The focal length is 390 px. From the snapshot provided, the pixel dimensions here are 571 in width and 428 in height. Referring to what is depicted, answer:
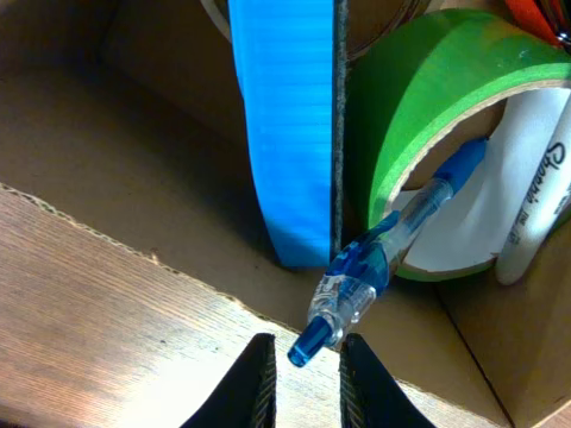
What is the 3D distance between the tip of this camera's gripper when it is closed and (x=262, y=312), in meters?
0.015

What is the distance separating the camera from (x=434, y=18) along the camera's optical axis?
12.2 centimetres

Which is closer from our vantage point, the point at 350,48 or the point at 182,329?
the point at 350,48

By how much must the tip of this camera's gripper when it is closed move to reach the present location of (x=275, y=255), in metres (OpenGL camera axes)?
(-0.009, 0.021, -0.026)

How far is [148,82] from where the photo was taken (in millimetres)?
164

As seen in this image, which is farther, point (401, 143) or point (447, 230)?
point (447, 230)

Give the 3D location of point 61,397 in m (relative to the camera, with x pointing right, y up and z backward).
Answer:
(-0.147, -0.121, -0.262)

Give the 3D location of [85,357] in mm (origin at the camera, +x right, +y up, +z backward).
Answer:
(-123, -88, -245)

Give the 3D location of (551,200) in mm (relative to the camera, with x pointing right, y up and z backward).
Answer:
(82, 4, -113)

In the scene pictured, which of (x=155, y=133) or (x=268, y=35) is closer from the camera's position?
(x=268, y=35)

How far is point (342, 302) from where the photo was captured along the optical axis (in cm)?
9.3

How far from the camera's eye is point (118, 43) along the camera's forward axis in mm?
157

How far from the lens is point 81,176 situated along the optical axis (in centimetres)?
9.4

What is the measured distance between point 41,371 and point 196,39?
0.225m

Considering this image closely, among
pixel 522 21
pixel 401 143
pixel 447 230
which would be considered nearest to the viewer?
pixel 401 143

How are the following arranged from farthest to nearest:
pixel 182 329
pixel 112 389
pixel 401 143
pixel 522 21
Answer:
pixel 112 389, pixel 182 329, pixel 522 21, pixel 401 143

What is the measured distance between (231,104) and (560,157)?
0.409 ft

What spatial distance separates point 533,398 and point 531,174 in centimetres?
8.3

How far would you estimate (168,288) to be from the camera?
0.724 ft

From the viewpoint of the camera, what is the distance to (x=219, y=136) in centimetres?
17.3

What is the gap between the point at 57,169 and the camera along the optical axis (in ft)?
0.299

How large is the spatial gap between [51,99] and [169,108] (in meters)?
0.054

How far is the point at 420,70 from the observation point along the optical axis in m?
0.109

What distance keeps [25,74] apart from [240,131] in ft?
0.268

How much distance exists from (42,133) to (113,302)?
0.492 feet

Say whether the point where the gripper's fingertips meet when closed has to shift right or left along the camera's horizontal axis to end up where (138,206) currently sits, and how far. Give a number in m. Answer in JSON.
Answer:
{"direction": "left", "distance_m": 0.042}

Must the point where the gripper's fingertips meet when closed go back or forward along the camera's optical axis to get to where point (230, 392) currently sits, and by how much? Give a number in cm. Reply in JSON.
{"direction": "back", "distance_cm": 3.0}
